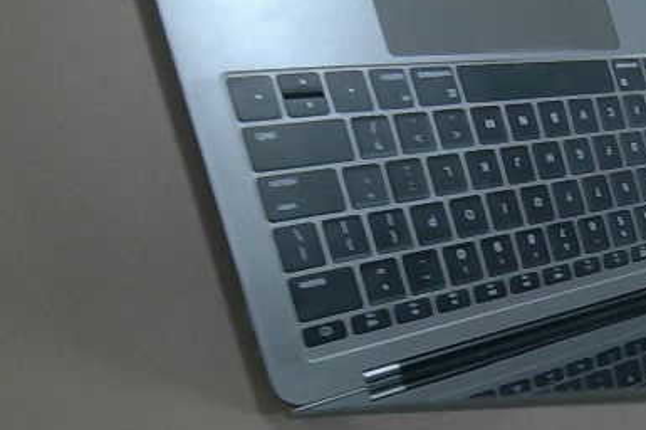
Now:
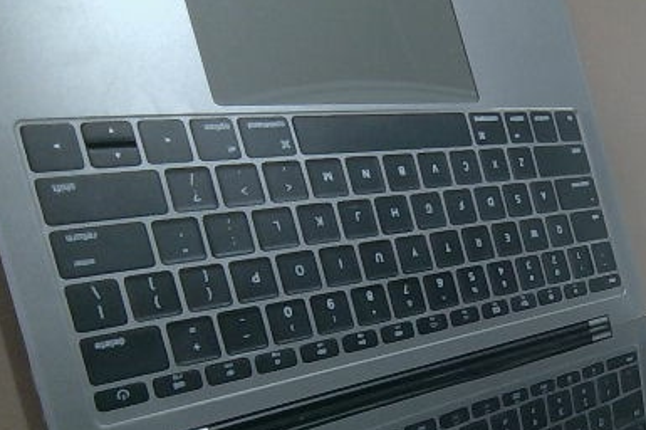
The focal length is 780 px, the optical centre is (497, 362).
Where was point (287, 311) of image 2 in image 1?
[461, 254]
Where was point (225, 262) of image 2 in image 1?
[406, 207]
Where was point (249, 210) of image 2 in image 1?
[424, 157]
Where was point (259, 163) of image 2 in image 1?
[430, 112]
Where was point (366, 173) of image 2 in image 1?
[523, 120]
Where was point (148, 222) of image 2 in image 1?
[339, 168]
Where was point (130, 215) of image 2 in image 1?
[323, 162]
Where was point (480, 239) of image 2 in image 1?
[627, 184]
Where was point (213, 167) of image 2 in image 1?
[391, 115]
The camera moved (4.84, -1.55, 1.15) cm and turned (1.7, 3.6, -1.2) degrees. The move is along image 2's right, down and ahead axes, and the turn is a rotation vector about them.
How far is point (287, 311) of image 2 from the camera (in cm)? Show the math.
In image 1: (461, 254)
Lens distortion: small
Without the rotation = (461, 254) rotated by (-1.7, -3.6, 1.2) degrees = (414, 276)
Parallax in x = 414 − 287 = 127 px
Pixels from centre = 414 − 497 = -83 px
Depth = (focal length × move right − pixels from centre × move ahead) / parallax = (780 × 4.84 − (-83) × 1.15) / 127 = (3775.2 − (-95.45)) / 127 = 3870.65 / 127 = 30.5 cm
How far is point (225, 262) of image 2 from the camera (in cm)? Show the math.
In image 1: (406, 207)
Lens distortion: small
Without the rotation = (406, 207) rotated by (-1.7, -3.6, 1.2) degrees = (360, 227)
Parallax in x = 360 − 225 = 135 px
Pixels from centre = 360 − 497 = -137 px
Depth = (focal length × move right − pixels from centre × move ahead) / parallax = (780 × 4.84 − (-137) × 1.15) / 135 = (3775.2 − (-157.55)) / 135 = 3932.75 / 135 = 29.1 cm
